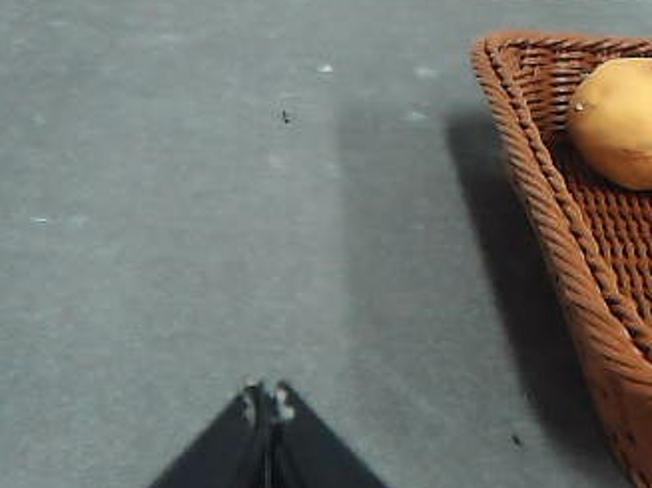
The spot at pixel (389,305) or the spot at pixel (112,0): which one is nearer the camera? The spot at pixel (389,305) is the nearer one.
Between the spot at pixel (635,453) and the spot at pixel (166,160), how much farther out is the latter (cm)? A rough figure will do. It's 15 centimetres farther away.
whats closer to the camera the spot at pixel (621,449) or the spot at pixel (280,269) The closer one is the spot at pixel (621,449).
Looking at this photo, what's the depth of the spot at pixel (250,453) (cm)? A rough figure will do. 11 centimetres or so.
